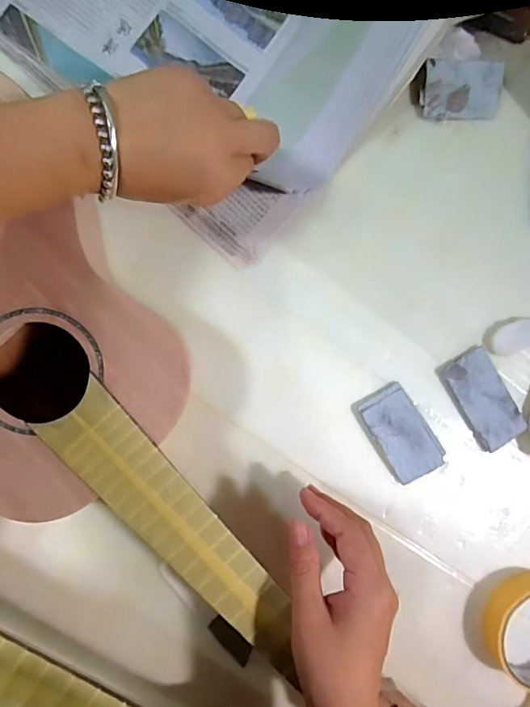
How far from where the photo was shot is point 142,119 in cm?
25.3

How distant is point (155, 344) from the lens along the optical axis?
293 mm

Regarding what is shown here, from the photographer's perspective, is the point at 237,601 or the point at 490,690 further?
the point at 490,690

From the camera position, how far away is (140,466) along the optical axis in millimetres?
287

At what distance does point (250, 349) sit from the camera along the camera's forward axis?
0.362 m

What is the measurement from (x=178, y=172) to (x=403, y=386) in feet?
0.774

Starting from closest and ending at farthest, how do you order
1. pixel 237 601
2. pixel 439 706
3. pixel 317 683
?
pixel 317 683 < pixel 237 601 < pixel 439 706

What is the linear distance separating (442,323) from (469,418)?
0.080m

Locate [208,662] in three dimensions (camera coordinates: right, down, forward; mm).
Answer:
(-43, 236, 360)

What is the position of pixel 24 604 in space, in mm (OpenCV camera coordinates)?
(-176, 184, 344)

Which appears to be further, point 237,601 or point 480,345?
point 480,345

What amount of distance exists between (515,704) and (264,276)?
15.92 inches

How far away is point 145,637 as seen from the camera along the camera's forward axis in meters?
0.355

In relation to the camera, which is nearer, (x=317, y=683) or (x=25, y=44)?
(x=317, y=683)

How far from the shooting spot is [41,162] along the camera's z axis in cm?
22.8

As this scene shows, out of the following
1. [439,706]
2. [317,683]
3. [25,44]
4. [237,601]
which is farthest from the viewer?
[439,706]

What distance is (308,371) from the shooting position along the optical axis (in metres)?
0.369

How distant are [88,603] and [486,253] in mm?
417

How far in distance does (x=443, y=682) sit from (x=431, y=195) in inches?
15.63

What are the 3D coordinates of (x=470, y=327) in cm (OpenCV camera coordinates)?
(16.9, -2.2, 38.6)

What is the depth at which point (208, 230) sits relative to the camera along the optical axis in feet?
1.162

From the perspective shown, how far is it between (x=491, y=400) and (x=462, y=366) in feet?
0.118

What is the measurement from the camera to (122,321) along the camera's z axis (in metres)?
0.287
